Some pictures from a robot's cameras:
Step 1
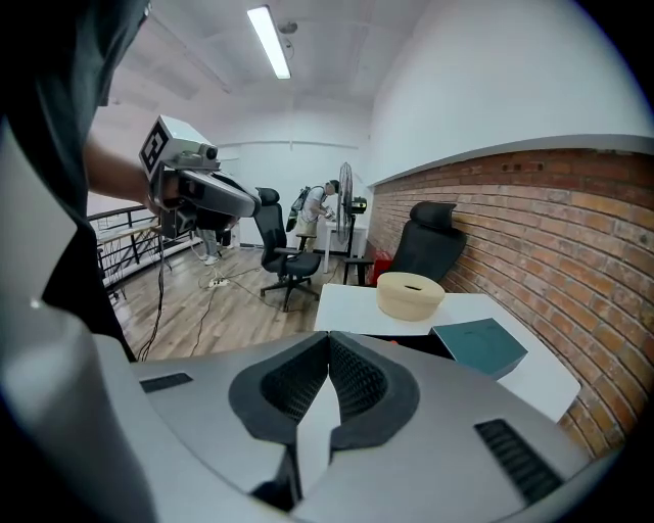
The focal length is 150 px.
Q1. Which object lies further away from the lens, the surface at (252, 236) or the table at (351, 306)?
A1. the surface at (252, 236)

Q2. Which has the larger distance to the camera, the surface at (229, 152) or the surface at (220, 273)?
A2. the surface at (229, 152)

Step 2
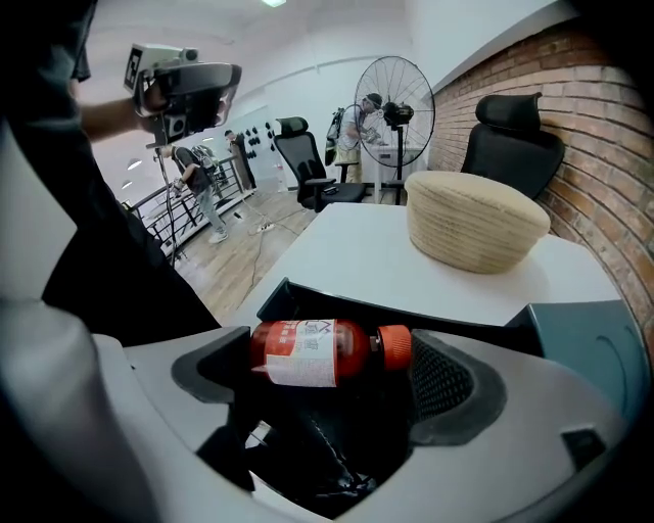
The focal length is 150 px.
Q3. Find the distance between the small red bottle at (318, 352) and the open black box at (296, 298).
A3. 0.08 m

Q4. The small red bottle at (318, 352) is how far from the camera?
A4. 0.07 m

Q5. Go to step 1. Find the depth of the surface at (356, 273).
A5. 2.41 m

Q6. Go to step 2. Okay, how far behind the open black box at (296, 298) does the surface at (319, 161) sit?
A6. 1.26 m

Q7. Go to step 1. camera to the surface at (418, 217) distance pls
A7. 0.96 m

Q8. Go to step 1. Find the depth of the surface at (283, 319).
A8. 1.38 m

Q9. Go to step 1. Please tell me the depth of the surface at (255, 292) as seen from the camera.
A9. 1.72 m

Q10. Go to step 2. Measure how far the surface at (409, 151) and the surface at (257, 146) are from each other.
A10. 3.41 m

